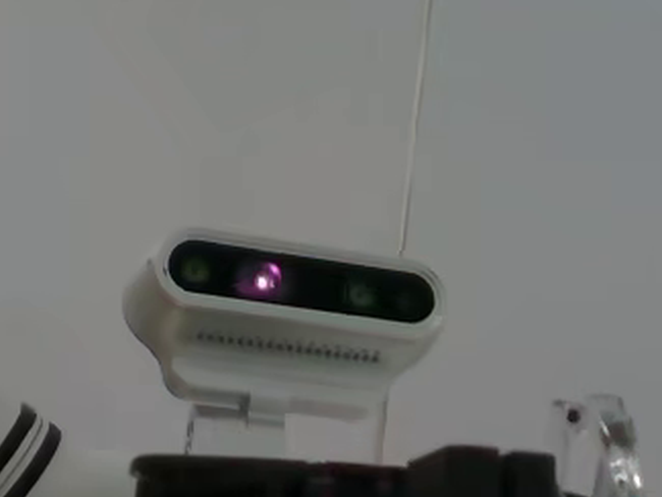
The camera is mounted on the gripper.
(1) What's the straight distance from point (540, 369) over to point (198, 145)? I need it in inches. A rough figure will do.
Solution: about 10 inches
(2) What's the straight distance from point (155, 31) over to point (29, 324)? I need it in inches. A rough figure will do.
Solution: about 8 inches
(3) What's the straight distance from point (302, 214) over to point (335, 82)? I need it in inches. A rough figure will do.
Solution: about 3 inches
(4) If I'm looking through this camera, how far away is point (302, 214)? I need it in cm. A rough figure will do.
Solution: about 74 centimeters
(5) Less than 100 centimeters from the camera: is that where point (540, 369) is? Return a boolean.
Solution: true
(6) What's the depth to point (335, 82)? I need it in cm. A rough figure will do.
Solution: about 74 centimeters
